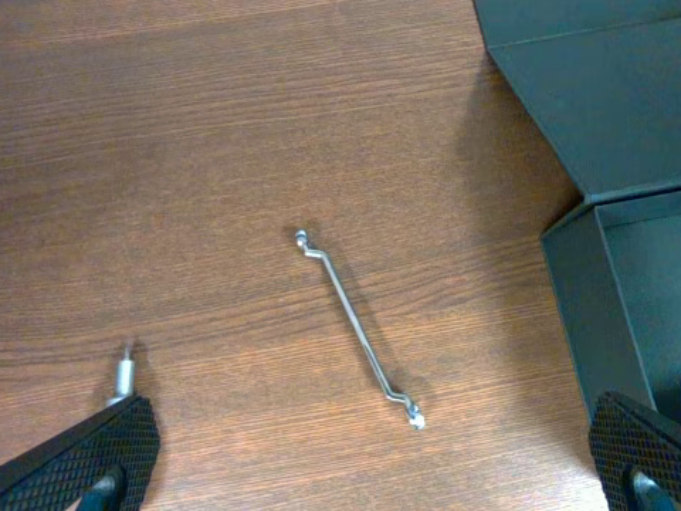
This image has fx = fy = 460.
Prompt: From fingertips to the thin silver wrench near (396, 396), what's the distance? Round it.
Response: 23 centimetres

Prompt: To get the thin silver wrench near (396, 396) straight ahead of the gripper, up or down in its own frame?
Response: down

